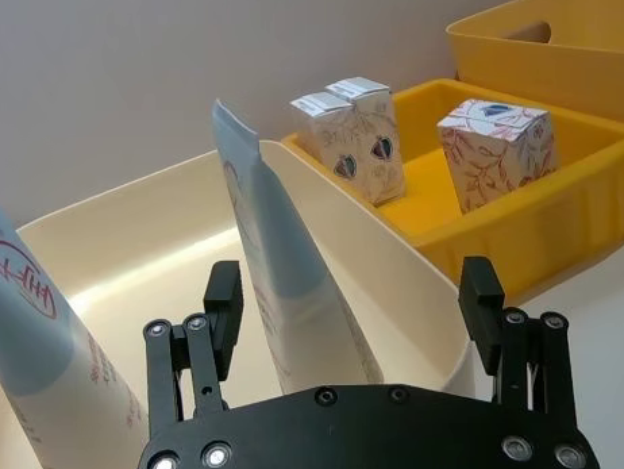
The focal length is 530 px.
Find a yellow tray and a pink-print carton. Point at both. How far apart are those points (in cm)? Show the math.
Yellow tray: at (546, 226), depth ~ 31.2 cm
Pink-print carton: at (499, 145), depth ~ 30.4 cm
Difference across the image ~ 5.6 cm
Depth difference = 31.2 - 30.4 = 0.8 cm
Total distance = sqrt(difference across the image**2 + depth difference**2) = sqrt(5.6**2 + 0.8**2) = 5.7 cm
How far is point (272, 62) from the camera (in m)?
0.48
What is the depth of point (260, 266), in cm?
19.7
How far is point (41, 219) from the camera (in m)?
0.43
